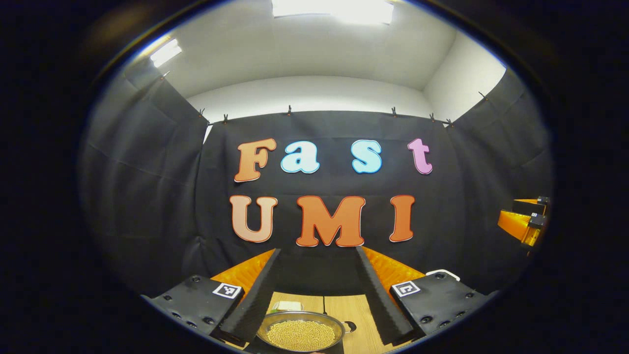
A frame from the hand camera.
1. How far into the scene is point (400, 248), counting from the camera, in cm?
approx. 65.5 cm
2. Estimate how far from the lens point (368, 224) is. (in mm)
approx. 692 mm
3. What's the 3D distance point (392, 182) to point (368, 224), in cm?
approx. 26.5 cm
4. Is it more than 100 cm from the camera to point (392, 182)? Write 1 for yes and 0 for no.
0
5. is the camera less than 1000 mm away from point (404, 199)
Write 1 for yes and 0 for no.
1
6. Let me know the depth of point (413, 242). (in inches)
approx. 25.6 in
